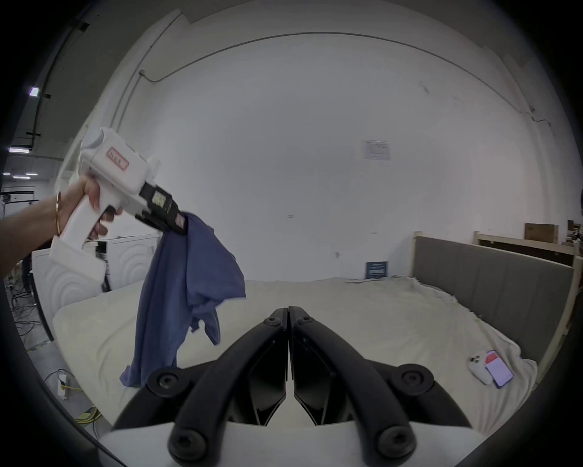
- point (419, 225) depth (from camera): 43.5 inches
- point (306, 338) vs point (261, 82) nearer camera: point (306, 338)
- point (292, 247) rearward offset from point (318, 310): 19.6 inches
- Distance (point (292, 247), point (306, 338)): 46.0 inches
- closest between point (219, 203) and point (237, 302): point (237, 302)
- Euclidean point (261, 82)–point (219, 203): 46.6 inches
